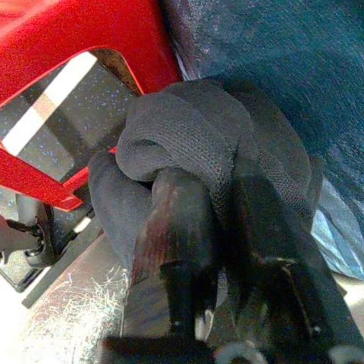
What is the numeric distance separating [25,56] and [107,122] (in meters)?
0.430

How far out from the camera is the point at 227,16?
19.2 cm

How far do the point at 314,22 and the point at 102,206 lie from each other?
0.437 feet

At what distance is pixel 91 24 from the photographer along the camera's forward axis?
258 mm

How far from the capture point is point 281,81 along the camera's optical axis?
197 millimetres

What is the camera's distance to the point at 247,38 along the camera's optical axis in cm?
19.2

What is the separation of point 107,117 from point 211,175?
0.644 meters

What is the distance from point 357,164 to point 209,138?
15.8 centimetres

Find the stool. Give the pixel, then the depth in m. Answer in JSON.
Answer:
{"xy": [13, 68], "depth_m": 0.249}

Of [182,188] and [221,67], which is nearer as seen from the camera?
[182,188]

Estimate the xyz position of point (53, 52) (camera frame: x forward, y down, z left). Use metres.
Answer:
(0.262, -0.115, 0.114)

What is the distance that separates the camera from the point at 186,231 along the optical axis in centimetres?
6.1

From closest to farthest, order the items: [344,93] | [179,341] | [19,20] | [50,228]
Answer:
[179,341], [344,93], [19,20], [50,228]

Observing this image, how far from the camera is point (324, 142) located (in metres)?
0.206

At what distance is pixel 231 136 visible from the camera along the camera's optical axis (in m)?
0.086

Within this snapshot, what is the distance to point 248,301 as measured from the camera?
65 millimetres

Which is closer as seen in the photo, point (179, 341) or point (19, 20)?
point (179, 341)

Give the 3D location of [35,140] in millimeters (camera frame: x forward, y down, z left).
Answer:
(679, -95, 336)

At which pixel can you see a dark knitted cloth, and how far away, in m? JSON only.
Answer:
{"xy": [187, 137], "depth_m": 0.078}
